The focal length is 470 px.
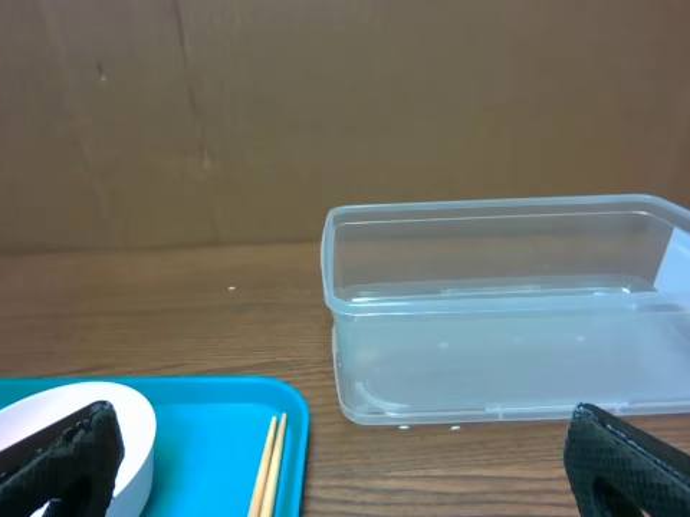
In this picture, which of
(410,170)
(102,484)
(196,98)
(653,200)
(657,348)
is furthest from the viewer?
(410,170)

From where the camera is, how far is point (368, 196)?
2.013 ft

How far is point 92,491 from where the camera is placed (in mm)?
85

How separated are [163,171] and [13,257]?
0.253m

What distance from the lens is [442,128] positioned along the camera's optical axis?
1.886ft

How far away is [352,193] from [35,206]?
1.382 ft

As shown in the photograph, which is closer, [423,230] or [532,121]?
[423,230]

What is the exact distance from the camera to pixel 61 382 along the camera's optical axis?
14.51 inches

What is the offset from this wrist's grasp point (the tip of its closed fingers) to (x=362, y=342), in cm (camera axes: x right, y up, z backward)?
(1.3, -1.9, -20.5)

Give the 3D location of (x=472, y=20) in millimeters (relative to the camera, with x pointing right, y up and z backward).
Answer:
(142, 266, -519)

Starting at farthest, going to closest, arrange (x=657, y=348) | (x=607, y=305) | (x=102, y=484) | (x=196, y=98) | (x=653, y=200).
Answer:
1. (x=196, y=98)
2. (x=653, y=200)
3. (x=657, y=348)
4. (x=607, y=305)
5. (x=102, y=484)

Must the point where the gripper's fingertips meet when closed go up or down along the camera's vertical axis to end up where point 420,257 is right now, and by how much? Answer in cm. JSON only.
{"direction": "up", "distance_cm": 3.5}

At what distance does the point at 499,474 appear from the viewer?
0.297 m

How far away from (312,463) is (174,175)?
1.384 feet

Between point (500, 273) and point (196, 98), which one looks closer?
point (500, 273)

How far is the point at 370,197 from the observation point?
0.615m

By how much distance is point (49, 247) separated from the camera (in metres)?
0.638

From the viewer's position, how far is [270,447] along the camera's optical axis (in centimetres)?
31.6

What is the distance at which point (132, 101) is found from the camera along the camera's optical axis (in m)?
0.550

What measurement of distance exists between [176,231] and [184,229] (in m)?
0.013

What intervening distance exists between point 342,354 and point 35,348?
1.053 ft

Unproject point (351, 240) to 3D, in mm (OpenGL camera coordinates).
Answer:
(6, 17, -440)

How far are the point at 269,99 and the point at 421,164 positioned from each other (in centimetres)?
20.4

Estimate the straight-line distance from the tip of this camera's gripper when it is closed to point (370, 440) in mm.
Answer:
250

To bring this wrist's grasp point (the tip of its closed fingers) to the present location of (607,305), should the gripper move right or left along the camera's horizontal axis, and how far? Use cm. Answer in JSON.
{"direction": "right", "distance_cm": 15.9}

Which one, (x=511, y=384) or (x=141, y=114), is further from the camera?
(x=141, y=114)

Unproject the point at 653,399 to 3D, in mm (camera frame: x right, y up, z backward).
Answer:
(221, -102, -334)
